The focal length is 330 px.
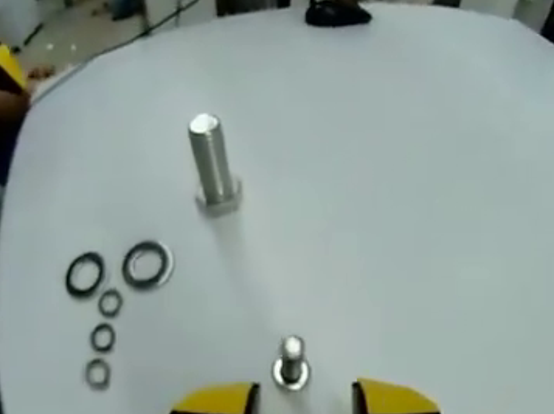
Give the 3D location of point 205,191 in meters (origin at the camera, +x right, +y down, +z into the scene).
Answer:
(-0.047, -0.011, 0.212)

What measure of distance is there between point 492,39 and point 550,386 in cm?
64.1

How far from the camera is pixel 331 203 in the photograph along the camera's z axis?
0.742ft

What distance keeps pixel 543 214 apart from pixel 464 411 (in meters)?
0.190

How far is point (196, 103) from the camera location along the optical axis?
1.018 feet

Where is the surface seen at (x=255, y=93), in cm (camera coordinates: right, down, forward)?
(-2.2, -11.4, 31.6)

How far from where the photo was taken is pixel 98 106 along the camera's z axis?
32.5 centimetres

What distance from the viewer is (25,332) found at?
0.166m

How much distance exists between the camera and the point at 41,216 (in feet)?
0.749

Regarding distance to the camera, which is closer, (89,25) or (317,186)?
(317,186)

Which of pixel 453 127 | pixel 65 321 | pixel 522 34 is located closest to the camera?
pixel 65 321

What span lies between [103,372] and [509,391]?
0.243m

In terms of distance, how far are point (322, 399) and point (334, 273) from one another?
0.247 feet

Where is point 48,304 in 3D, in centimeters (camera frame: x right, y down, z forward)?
(-15.9, 6.3, 18.0)

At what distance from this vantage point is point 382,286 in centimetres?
18.6

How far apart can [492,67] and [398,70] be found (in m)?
0.202

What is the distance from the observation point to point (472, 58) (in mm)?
412

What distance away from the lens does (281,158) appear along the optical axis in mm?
255

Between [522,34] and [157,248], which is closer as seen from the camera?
[157,248]

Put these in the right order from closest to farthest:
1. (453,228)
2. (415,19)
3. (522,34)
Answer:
1. (453,228)
2. (415,19)
3. (522,34)

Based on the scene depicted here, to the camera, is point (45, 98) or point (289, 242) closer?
point (289, 242)

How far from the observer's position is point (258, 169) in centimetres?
24.8

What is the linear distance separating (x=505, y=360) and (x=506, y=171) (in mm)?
180
